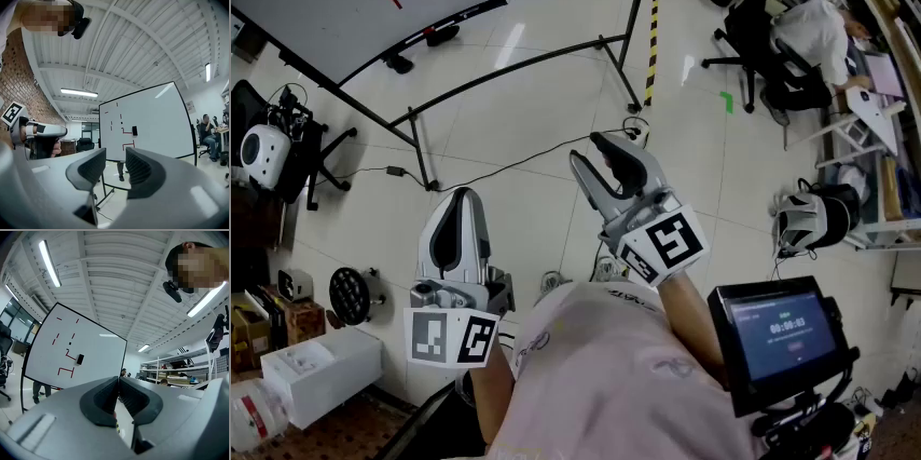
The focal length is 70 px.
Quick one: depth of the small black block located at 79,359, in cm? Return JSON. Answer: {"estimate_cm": 70.6}
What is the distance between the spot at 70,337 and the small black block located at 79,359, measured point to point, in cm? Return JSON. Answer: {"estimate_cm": 27.0}
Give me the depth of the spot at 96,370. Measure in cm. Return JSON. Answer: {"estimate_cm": 81.2}
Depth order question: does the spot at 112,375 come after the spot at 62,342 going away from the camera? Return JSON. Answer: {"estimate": true}
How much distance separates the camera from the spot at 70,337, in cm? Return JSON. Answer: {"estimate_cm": 68.9}
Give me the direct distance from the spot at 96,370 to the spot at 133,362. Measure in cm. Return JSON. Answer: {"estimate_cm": 385.4}
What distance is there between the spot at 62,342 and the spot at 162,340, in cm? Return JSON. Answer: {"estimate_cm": 358.4}
